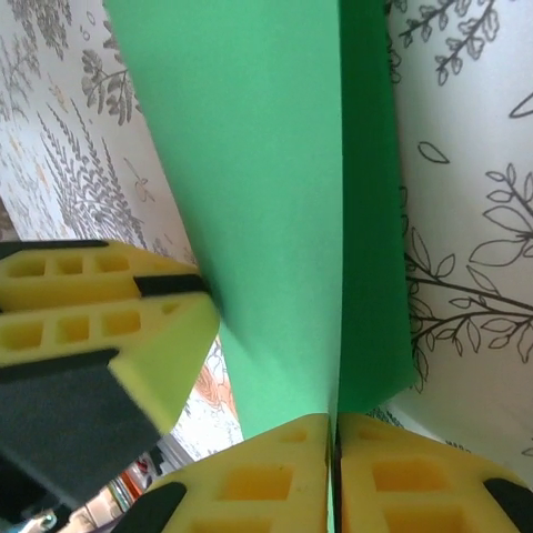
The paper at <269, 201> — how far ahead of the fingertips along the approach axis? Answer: Still 1.7 cm.
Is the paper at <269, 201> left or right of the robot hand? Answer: Looks like left.
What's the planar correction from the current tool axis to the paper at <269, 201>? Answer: Move 1.3 cm left and 4.6 cm up.
